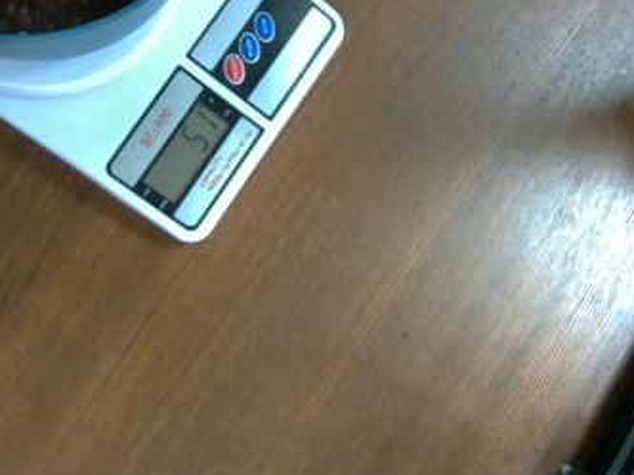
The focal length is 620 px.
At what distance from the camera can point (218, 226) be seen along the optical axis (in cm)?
33.9

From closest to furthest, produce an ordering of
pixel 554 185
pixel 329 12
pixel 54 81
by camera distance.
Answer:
pixel 54 81 → pixel 329 12 → pixel 554 185

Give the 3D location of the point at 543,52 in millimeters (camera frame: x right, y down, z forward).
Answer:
(136, -112, 397)

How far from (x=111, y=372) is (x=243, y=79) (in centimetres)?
17.1

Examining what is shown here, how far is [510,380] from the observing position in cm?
36.9

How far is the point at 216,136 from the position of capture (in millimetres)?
327

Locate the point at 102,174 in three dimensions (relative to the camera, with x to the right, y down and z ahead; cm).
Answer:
(-10.9, -3.2, 30.7)

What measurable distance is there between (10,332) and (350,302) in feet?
0.604

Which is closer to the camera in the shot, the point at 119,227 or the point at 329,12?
the point at 119,227

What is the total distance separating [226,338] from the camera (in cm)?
33.4

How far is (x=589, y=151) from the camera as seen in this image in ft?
1.302

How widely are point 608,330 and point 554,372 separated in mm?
43

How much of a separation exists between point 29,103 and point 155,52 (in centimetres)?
6.8

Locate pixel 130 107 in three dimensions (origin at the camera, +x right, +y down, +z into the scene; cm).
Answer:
(-9.5, -6.6, 31.3)

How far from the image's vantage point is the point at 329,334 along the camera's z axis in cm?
34.7

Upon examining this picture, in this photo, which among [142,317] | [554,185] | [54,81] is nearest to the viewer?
[54,81]

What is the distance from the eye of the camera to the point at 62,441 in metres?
0.308

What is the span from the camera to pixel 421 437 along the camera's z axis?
353 mm

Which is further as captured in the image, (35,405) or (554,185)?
(554,185)

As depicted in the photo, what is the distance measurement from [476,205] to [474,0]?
124mm

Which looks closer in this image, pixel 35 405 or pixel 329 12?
pixel 35 405

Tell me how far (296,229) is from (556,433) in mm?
196

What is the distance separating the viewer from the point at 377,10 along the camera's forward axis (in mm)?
375
